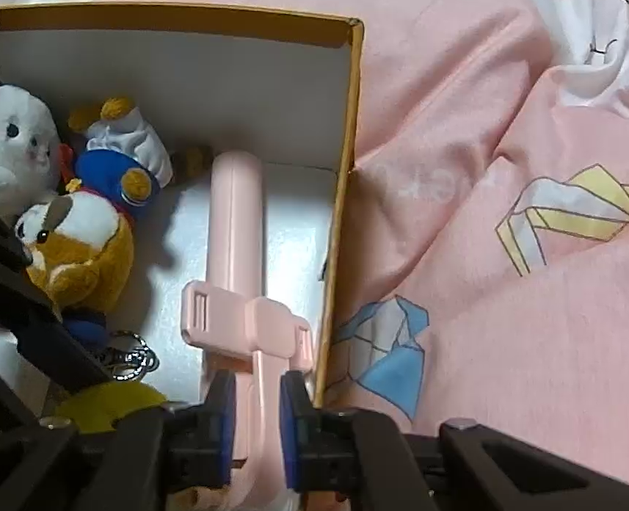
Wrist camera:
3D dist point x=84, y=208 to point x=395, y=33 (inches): 8
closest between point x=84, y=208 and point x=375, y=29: point x=84, y=208
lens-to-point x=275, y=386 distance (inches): 9
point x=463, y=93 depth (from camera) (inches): 11
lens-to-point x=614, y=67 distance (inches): 12
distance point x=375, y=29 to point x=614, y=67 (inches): 6
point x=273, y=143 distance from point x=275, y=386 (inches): 5
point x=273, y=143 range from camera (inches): 12
